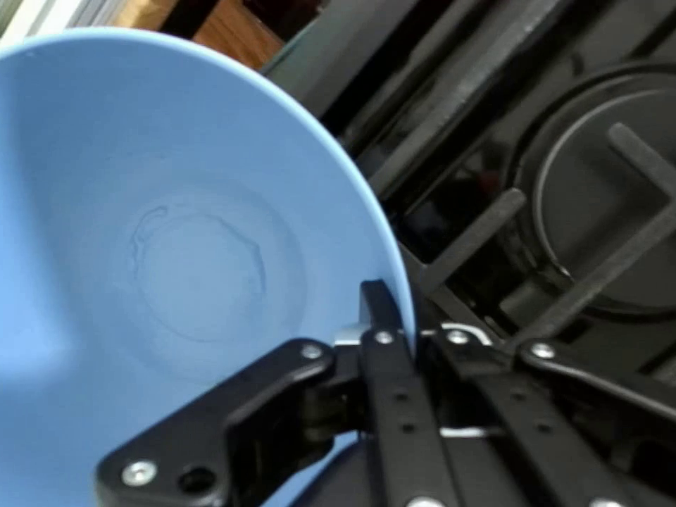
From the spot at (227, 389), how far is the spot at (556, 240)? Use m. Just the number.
0.223
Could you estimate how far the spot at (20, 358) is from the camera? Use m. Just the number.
0.187
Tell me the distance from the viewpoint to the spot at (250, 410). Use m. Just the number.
0.098
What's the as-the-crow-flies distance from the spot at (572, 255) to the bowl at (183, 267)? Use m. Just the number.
0.196
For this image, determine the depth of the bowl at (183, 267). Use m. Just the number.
0.201
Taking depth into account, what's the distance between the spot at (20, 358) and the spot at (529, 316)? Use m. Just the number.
0.245
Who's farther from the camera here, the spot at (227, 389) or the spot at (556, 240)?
spot at (556, 240)
